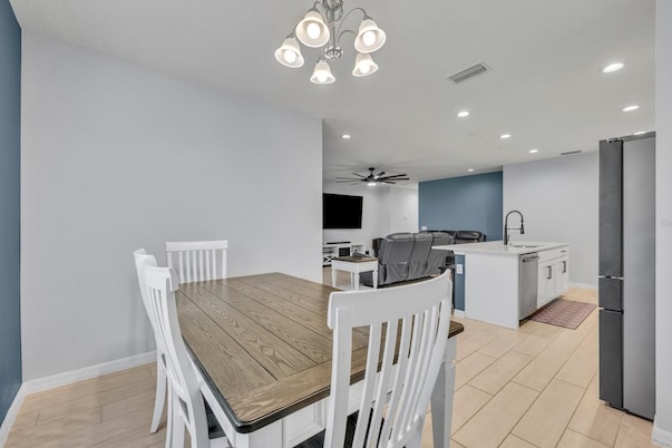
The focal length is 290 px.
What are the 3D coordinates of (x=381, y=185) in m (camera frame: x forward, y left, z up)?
(8.85, -1.44, 1.20)

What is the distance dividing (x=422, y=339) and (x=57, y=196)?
2.61 metres

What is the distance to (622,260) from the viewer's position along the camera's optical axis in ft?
5.57

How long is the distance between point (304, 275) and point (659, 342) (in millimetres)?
2787

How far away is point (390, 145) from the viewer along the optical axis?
15.4 ft

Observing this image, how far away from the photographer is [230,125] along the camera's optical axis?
283 cm

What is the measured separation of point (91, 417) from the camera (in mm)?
1745

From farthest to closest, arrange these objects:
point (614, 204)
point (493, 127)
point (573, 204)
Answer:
point (573, 204), point (493, 127), point (614, 204)

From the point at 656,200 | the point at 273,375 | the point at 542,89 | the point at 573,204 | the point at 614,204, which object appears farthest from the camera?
the point at 573,204

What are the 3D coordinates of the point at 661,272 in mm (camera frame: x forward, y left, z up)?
(1390, -1646, -245)

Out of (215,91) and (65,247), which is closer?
(65,247)

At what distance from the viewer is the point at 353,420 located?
1034mm

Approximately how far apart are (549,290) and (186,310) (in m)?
4.43

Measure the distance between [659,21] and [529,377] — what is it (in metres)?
2.31

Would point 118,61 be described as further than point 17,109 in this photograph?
Yes

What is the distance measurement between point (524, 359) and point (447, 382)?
1.86 m

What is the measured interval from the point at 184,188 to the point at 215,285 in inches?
45.4

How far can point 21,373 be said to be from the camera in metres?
1.95

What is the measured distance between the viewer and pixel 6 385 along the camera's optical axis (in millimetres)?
1665

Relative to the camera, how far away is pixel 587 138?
4140 mm

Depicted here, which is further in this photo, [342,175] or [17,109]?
[342,175]

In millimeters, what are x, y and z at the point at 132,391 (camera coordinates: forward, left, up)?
(2001, 1391, -1148)

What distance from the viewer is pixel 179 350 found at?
32.5 inches
